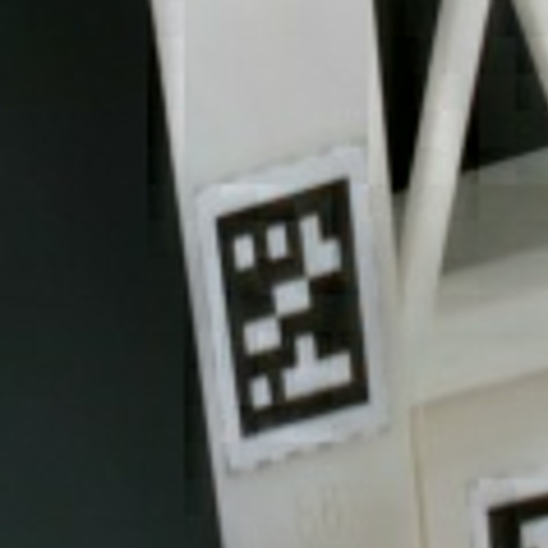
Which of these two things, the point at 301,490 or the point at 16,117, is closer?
the point at 301,490

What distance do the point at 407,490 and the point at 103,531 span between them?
0.13 metres

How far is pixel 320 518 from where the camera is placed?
113 mm

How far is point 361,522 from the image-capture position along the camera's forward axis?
0.11m

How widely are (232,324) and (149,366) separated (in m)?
0.11

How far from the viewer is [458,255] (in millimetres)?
130

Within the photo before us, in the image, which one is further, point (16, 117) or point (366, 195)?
point (16, 117)

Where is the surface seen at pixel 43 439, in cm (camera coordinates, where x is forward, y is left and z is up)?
(21.9, 6.8, -2.8)

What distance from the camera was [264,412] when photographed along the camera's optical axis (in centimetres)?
11.1

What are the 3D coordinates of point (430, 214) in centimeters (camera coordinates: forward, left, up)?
(11.2, -2.4, 0.5)

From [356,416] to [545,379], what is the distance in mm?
31

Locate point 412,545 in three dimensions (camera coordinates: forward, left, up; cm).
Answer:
(11.3, -2.2, -2.4)

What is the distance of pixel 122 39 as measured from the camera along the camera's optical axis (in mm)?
198

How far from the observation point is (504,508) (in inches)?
4.35

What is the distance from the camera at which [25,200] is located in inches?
8.19

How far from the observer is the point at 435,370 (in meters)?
0.12

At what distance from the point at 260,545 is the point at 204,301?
0.95 inches

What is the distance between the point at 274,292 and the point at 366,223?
0.049ft

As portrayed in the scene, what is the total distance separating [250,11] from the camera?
0.10 metres

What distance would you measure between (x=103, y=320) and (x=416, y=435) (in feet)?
0.40
